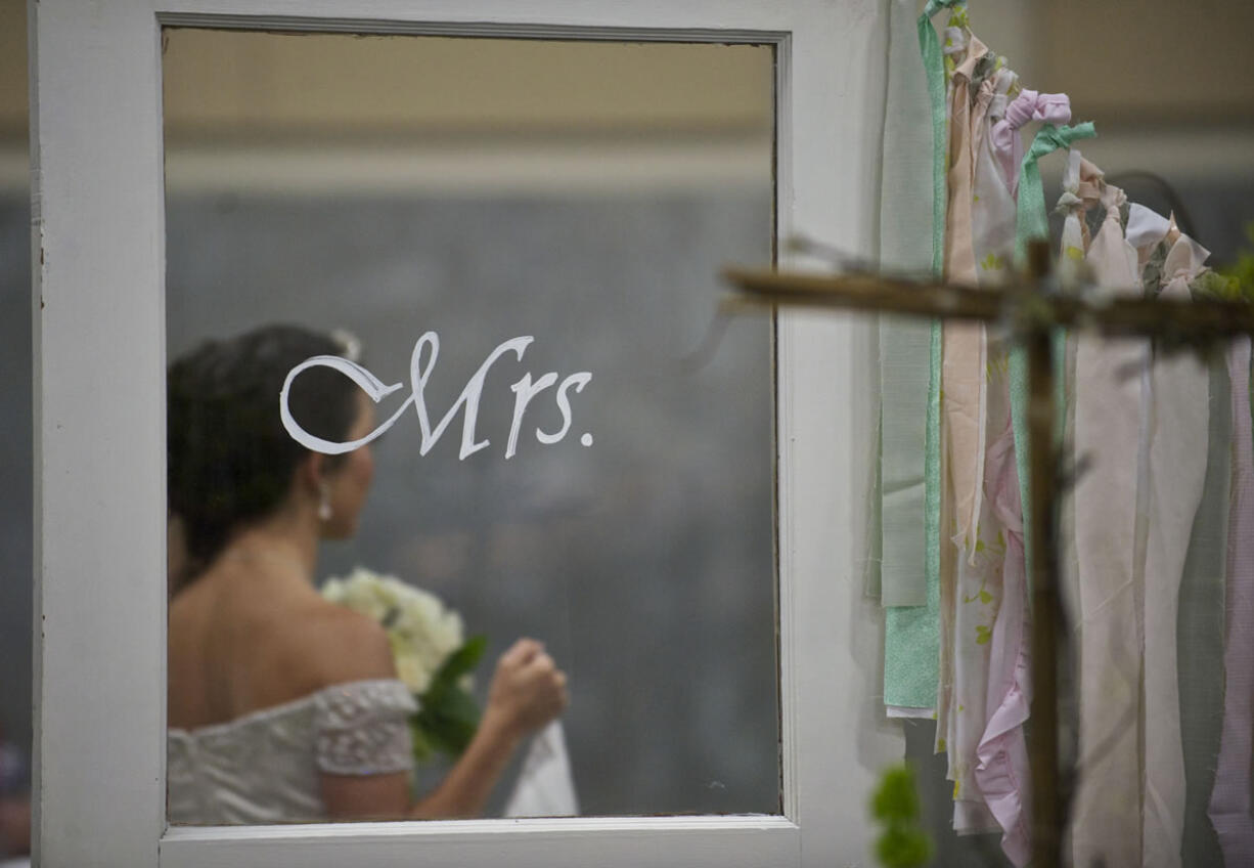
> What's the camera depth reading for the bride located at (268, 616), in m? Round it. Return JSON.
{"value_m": 2.3}
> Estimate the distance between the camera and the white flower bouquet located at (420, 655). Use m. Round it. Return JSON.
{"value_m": 2.3}
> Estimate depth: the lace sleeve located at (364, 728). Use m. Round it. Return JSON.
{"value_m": 2.3}
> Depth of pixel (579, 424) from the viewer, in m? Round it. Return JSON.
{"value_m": 2.4}
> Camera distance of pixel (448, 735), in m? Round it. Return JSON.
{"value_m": 2.3}
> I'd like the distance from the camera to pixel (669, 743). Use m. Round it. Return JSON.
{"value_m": 2.4}
